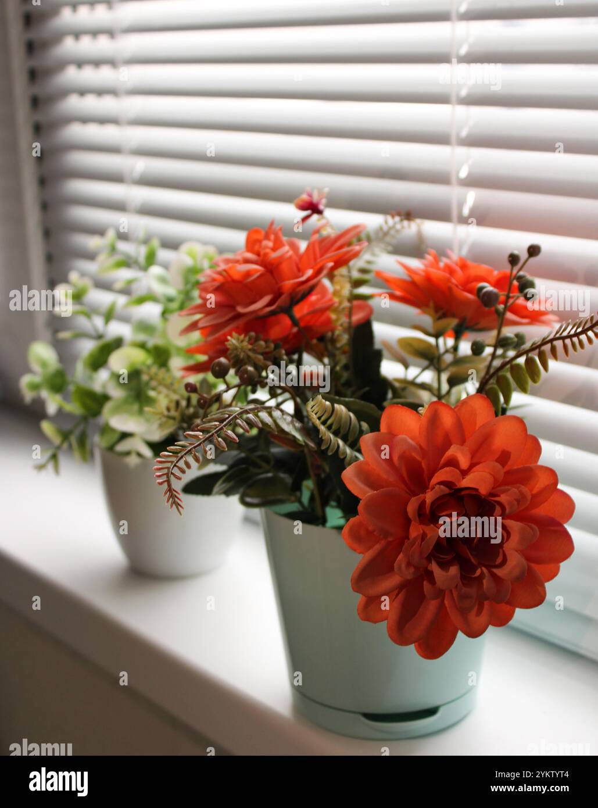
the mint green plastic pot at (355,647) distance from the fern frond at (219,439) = 8 inches
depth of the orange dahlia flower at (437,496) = 23 inches
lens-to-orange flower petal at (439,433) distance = 23 inches
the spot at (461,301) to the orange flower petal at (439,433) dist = 5 inches
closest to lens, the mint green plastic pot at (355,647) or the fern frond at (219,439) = the fern frond
